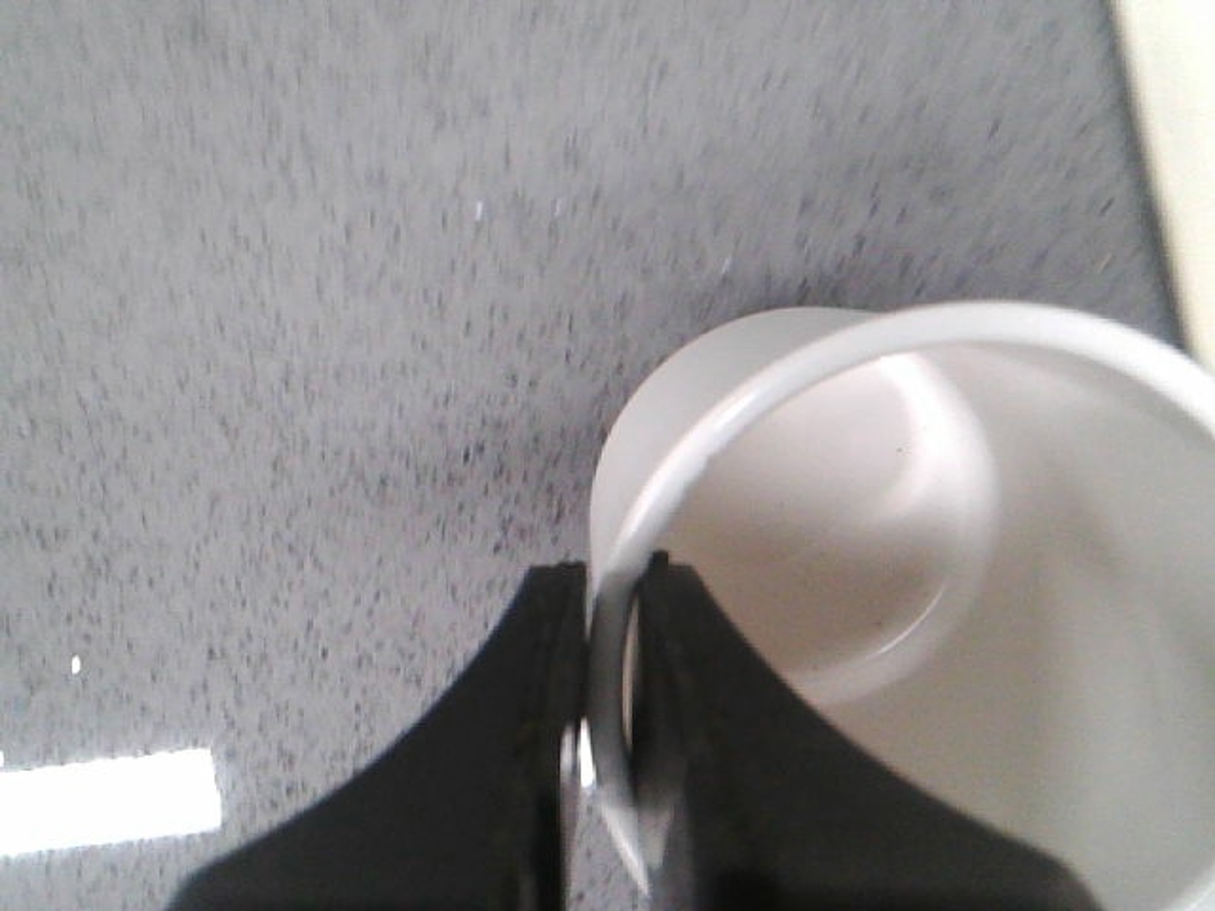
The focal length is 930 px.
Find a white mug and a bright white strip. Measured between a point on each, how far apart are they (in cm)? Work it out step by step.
White mug: pixel (912, 568), depth ≈ 20.0 cm
Bright white strip: pixel (105, 801), depth ≈ 29.3 cm
Gap across the image ≈ 23.9 cm
Depth gap = 29.3 - 20.0 = 9.3 cm
Total distance = √(gap across the image² + depth gap²) = √(23.9² + 9.3²) = 25.6 cm
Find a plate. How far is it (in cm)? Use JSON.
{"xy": [1166, 152], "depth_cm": 24.2}
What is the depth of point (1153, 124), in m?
0.24
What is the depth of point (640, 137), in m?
0.28
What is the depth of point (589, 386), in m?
0.27
